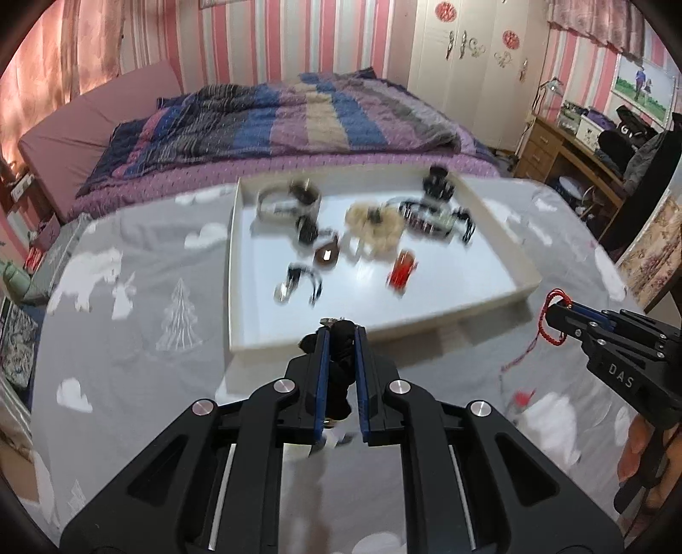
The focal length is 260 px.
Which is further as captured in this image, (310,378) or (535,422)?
(535,422)

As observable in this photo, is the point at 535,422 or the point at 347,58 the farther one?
the point at 347,58

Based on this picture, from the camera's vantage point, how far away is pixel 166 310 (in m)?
0.229

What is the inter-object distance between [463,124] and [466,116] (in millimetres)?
101

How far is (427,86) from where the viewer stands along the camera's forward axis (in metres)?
1.844

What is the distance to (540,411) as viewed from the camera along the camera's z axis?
18.0 cm

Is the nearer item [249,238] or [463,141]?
[249,238]

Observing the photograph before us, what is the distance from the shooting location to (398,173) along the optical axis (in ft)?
1.206

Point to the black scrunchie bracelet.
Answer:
[341,362]

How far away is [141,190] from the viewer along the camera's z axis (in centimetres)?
85.2

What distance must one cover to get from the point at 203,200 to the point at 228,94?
1.475 metres

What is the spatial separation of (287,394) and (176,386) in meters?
0.185

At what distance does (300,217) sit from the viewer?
293 mm

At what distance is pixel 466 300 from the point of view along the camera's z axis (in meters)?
0.261

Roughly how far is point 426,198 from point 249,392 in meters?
0.344

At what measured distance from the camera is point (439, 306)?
25.5 centimetres

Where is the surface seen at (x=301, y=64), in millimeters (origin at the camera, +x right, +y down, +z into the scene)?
(-398, -2085, 2023)

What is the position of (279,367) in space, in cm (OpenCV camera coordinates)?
(-5.1, 8.0, 20.7)

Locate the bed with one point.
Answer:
(128, 341)
